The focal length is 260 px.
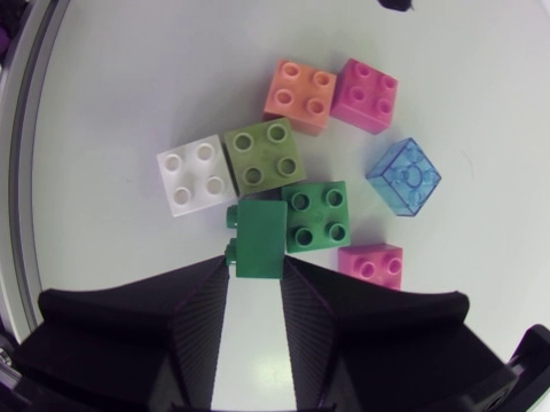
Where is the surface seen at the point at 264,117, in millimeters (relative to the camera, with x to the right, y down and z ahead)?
(-5, -44, 125)

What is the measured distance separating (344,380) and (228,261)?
0.238ft

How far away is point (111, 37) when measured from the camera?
12.6cm

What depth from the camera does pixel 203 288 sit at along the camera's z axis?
66 mm

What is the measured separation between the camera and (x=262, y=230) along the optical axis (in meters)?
0.101

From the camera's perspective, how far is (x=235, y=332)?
0.447ft

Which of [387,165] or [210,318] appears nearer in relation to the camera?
[210,318]

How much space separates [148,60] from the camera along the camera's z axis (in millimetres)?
129

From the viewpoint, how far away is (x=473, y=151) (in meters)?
0.151

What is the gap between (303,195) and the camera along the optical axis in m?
0.118

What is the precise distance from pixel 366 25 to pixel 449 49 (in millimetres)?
81

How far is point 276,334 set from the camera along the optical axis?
0.139 meters

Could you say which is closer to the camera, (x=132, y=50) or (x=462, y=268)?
(x=132, y=50)

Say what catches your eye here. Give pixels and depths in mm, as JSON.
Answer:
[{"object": "dark green brick", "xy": [259, 234], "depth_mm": 101}]

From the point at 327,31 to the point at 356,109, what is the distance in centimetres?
6.7

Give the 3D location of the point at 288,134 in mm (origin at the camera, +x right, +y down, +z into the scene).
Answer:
(6, -33, 117)

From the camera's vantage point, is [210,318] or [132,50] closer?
[210,318]

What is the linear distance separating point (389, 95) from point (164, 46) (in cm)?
13.7
